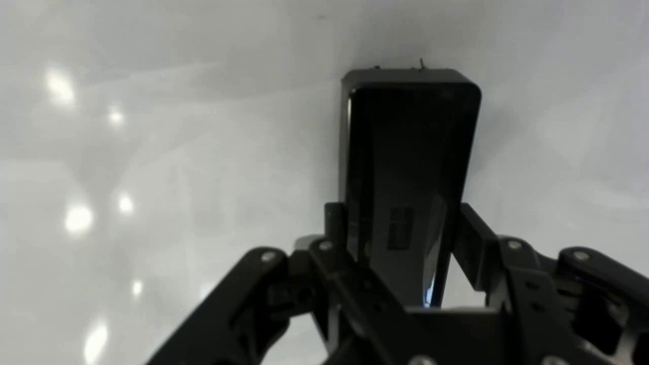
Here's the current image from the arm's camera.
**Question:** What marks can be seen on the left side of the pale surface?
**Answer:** There are several bright white spots of reflected light on it.

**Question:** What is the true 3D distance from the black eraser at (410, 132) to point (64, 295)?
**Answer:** The estimated distance from point (64, 295) to the black eraser at (410, 132) is 6.5 inches.

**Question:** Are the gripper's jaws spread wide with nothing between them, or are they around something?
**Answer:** The jaws are around the lower part of a dark rectangular object.

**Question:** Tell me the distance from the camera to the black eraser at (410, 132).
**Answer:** The distance from the camera to the black eraser at (410, 132) is 5.5 inches.

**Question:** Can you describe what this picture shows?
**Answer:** A black robotic gripper is positioned around a glossy black rectangular object on a shiny, pale grey surface.

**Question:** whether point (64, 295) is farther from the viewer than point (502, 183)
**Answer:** nope

